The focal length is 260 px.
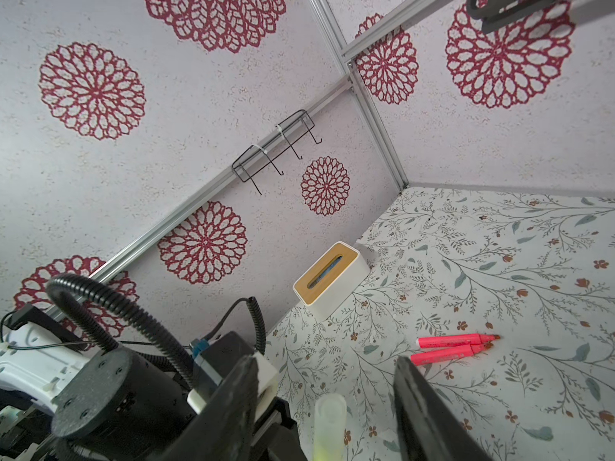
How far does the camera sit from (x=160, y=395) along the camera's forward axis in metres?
0.22

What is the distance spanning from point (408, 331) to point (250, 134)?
0.57 m

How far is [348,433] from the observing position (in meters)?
0.41

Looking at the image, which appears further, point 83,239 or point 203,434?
point 83,239

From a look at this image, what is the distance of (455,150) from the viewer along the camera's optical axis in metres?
0.64

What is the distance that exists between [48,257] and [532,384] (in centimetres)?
86.6

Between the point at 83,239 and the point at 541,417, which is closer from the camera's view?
the point at 541,417

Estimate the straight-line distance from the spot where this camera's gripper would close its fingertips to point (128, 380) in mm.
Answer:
177

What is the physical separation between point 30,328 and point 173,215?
1.010 feet

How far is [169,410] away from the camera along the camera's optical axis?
0.22 metres

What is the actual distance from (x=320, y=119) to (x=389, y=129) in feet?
0.74

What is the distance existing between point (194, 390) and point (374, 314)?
43.0 centimetres

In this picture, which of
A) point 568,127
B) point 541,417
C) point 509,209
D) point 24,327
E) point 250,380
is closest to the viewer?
point 250,380

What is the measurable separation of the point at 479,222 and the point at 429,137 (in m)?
0.27

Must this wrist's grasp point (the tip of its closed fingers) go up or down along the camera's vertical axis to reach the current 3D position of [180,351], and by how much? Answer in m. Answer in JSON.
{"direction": "down", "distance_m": 0.026}

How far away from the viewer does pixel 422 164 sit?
77.6 cm

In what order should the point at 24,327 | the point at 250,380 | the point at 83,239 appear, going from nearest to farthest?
the point at 250,380, the point at 24,327, the point at 83,239

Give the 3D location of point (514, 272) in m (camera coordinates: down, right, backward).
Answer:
(0.068, 0.359, -0.421)

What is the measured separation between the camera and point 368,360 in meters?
0.47

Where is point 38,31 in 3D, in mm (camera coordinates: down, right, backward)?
(-344, -494, -504)

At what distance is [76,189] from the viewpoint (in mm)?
567

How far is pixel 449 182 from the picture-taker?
73.0 centimetres

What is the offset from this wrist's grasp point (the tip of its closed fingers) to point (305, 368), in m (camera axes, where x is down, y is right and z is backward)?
(0.225, -0.009, -0.460)

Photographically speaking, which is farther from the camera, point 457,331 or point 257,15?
point 257,15

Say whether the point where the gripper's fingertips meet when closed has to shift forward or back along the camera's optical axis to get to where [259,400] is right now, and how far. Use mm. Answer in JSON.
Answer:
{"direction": "forward", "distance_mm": 74}

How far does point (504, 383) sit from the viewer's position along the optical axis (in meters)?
0.33

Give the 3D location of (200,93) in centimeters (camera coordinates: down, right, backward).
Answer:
(-30.4, -25.1, -62.1)
